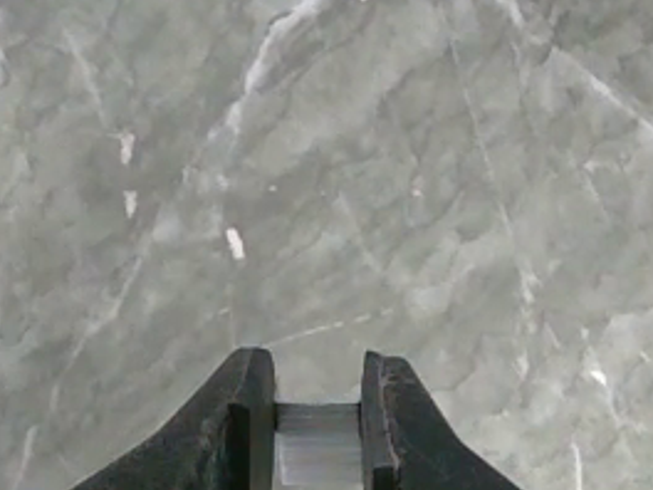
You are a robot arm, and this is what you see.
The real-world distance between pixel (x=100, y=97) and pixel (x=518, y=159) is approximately 11.3 centimetres.
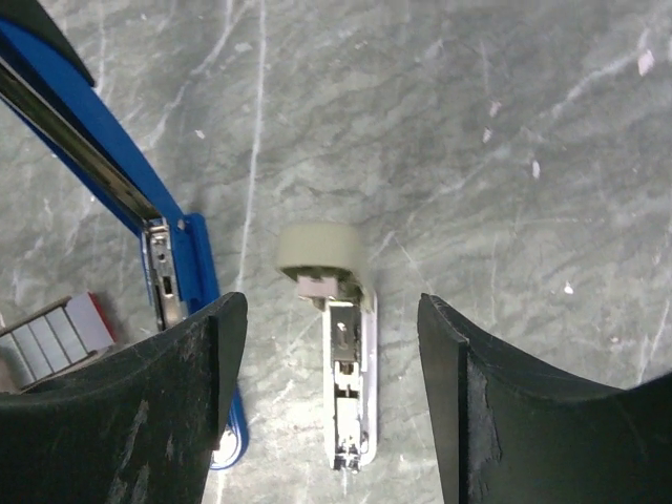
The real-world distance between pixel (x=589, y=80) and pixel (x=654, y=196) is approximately 7.0 centimetres.
